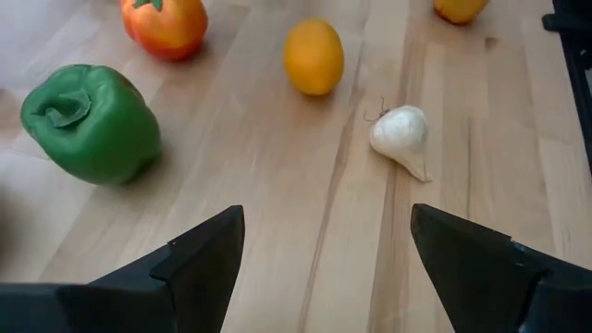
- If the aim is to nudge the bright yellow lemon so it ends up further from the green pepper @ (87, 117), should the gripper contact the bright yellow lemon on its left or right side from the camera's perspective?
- left
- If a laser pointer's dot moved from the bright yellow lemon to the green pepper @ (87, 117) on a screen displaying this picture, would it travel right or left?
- left
